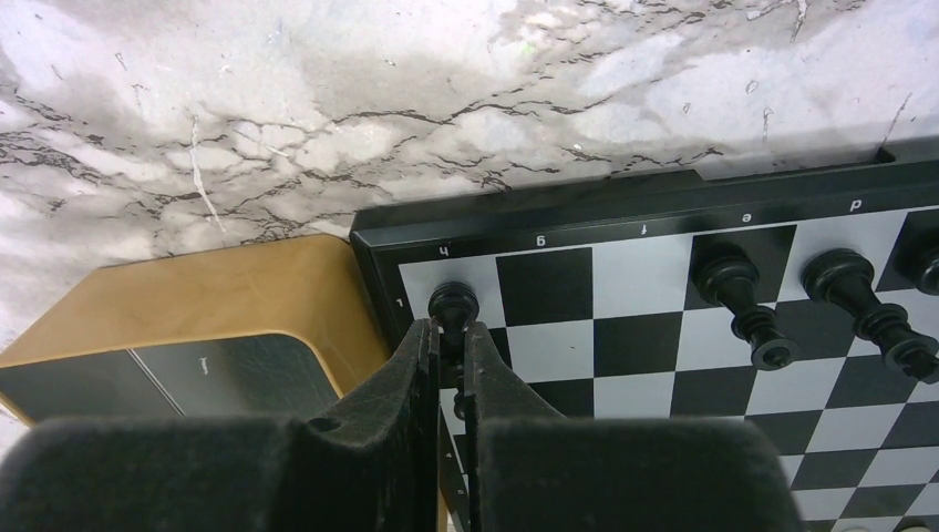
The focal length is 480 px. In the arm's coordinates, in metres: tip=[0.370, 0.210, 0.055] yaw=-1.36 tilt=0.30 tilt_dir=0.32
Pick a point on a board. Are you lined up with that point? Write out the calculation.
Board: at (571, 254)
Where the gripper would land: (458, 295)
Offset right in the picture ~ 0.038 m
Offset up in the picture ~ 0.015 m
Picture right, in the arm's axes = (cos(yaw), sin(yaw)) = (cos(-1.36), sin(-1.36)) = (0.209, -0.978)
Picture up, in the arm's axes = (-sin(yaw), cos(yaw)) = (0.978, 0.209)
Move = offset right * picture right + offset up * picture up = 0.038 * (0.209, -0.978) + 0.015 * (0.978, 0.209) = (0.023, -0.034) m
Target = tip + move = (0.370, 0.210) + (0.023, -0.034) = (0.393, 0.176) m
Length of the move = sqrt(0.023**2 + (-0.034)**2) = 0.041 m
Lined up (within 0.02 m)? 0.041 >= 0.02, so no
